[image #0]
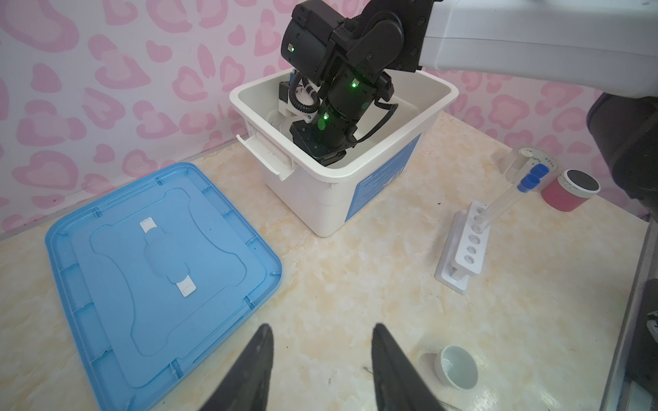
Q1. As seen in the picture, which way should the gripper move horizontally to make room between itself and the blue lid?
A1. right

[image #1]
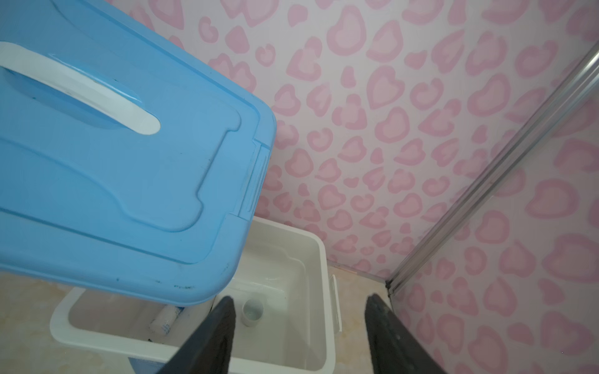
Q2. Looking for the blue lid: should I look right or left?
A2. left

